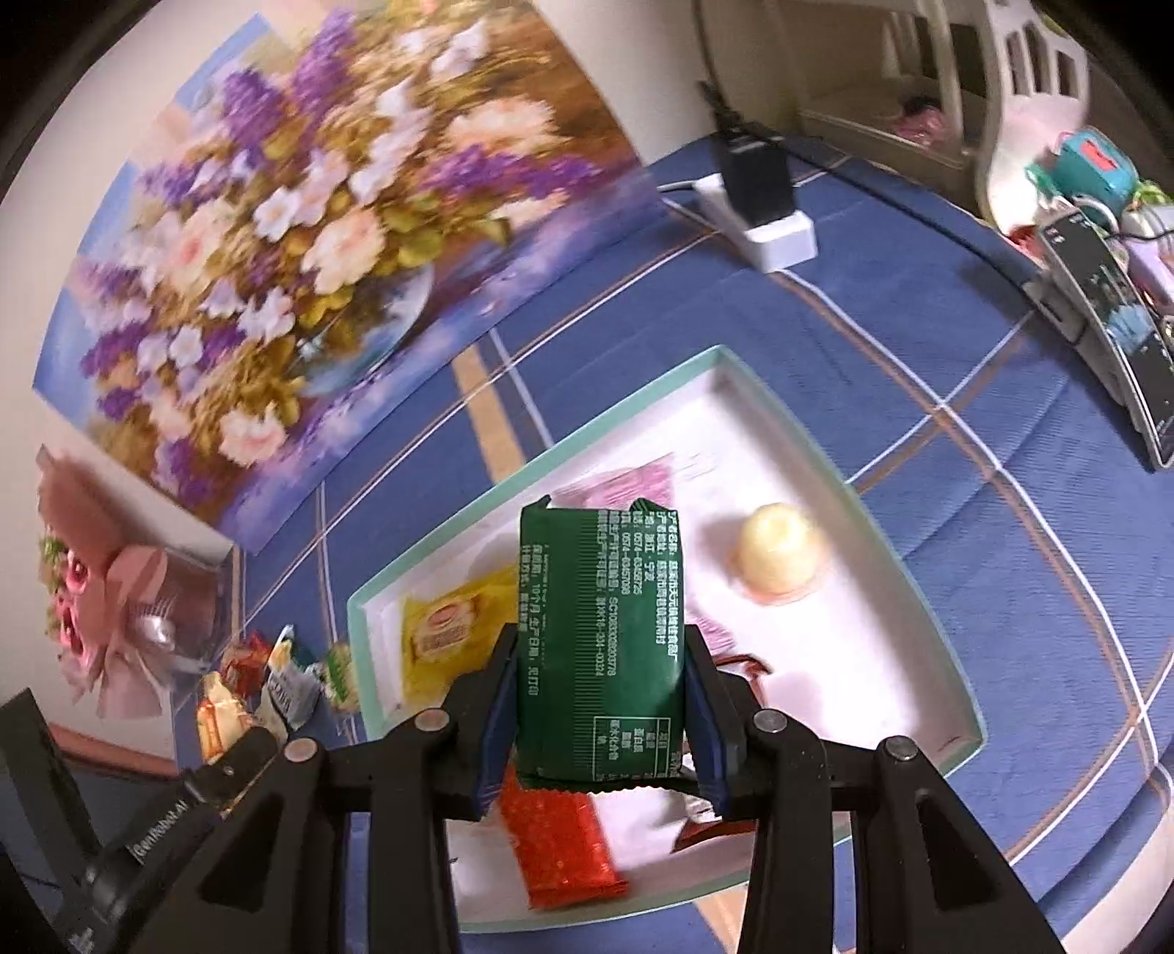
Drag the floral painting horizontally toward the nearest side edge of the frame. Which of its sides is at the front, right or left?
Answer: Left.
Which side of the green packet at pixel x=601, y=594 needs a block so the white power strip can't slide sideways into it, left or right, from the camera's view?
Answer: Right.
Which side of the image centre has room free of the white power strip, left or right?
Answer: Left.
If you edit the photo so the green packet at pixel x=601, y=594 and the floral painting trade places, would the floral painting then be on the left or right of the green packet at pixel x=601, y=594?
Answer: Right.
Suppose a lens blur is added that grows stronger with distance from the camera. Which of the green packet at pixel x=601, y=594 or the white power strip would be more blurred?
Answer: The white power strip.
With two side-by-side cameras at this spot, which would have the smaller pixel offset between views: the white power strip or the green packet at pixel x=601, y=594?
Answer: The white power strip.
